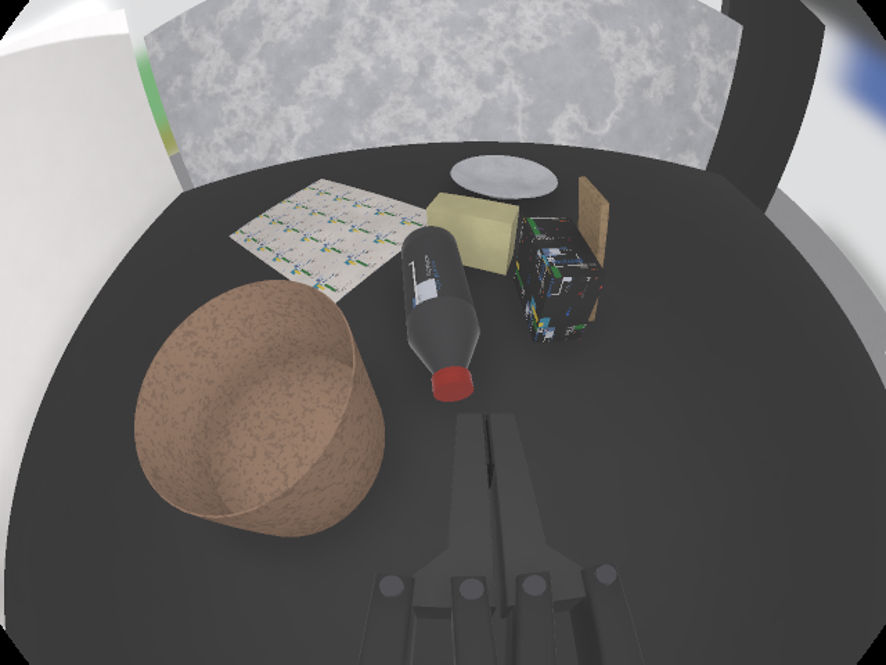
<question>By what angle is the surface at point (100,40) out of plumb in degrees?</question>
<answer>0 deg.</answer>
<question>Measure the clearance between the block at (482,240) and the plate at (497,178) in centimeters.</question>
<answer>9.8 cm.</answer>
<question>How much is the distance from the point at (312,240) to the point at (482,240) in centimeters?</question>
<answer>24.1 cm.</answer>
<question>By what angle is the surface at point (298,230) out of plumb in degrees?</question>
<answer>90 deg.</answer>
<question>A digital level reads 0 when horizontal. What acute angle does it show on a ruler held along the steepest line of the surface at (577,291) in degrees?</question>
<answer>90 deg.</answer>
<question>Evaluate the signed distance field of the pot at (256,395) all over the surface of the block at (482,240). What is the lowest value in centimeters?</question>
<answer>16.6 cm.</answer>
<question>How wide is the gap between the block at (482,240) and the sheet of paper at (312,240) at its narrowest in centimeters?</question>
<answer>2.8 cm.</answer>
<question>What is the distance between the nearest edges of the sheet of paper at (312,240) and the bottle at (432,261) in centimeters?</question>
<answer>3.9 cm.</answer>
